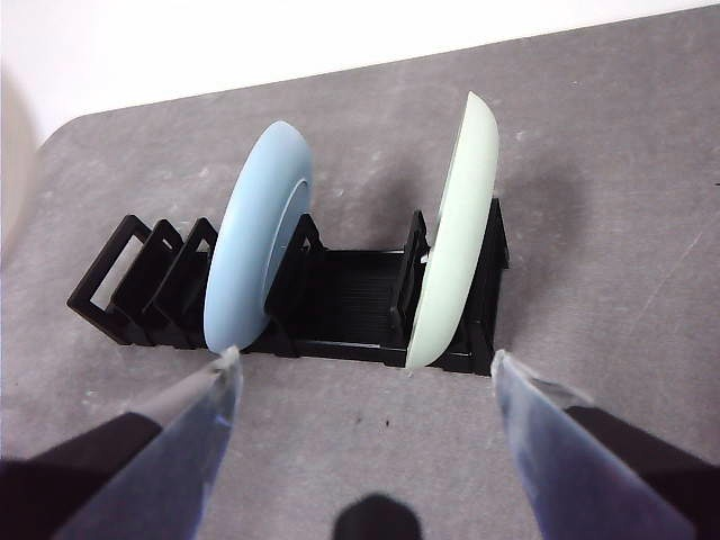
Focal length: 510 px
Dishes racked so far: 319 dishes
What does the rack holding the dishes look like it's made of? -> It seems to be made of plastic.
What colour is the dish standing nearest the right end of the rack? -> Pale green
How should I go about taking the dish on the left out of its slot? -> Grip it by its upper rim and lift it straight up so the rack doesn't tip or shift.
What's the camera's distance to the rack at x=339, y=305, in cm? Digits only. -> 48.6
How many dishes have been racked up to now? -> 319 dishes
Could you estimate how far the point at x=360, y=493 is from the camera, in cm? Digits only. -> 37.3
